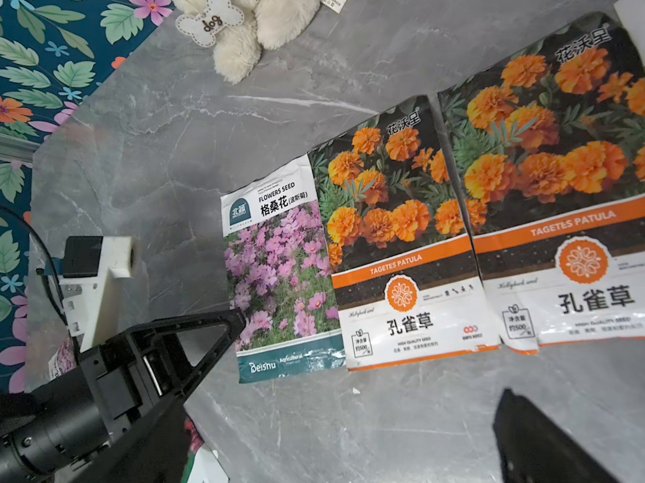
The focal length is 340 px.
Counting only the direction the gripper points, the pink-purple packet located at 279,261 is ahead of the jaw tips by 205 mm.
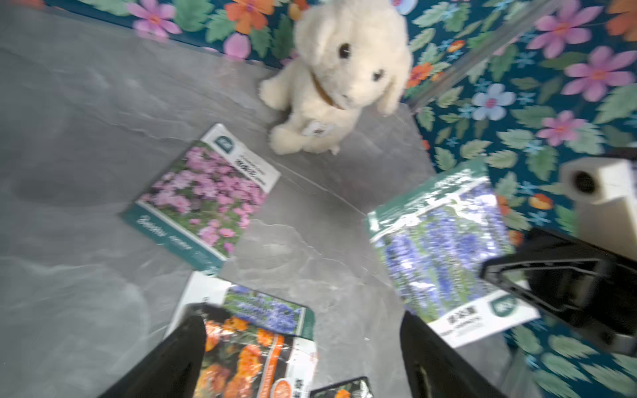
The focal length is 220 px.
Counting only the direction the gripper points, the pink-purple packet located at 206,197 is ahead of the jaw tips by 191 mm.
